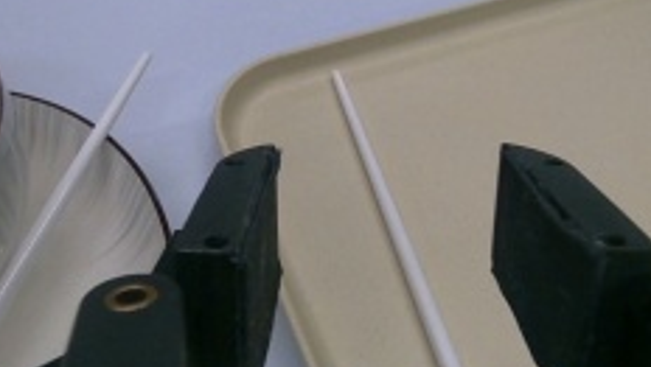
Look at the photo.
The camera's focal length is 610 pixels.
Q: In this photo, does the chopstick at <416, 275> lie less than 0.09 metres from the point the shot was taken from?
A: nope
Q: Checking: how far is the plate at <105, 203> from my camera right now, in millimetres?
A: 202
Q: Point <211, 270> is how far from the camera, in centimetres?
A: 7.6
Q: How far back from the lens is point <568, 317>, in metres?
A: 0.079
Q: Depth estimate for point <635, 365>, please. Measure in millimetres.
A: 75
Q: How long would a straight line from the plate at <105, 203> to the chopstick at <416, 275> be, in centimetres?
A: 10.6
